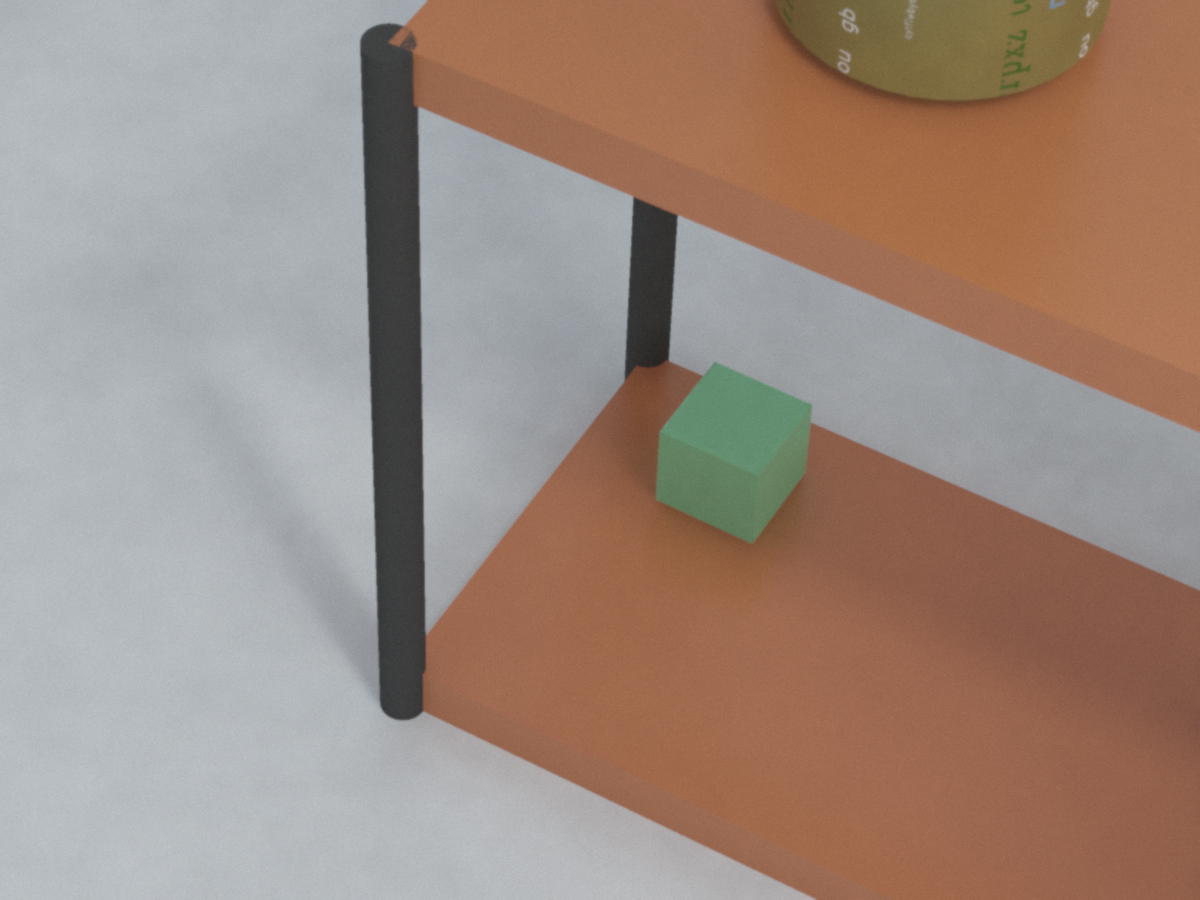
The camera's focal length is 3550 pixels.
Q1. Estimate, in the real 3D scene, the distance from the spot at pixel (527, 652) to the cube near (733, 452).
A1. 0.089m

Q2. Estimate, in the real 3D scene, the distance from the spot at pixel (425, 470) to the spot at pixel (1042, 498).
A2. 0.202m

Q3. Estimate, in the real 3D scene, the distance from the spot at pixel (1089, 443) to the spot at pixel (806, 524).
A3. 0.112m

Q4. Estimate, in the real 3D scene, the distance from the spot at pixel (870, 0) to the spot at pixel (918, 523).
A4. 0.300m

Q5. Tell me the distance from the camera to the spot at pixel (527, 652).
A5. 1.088m

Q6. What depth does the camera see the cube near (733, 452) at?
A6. 1.098m

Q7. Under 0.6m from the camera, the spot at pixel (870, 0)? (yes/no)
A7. No

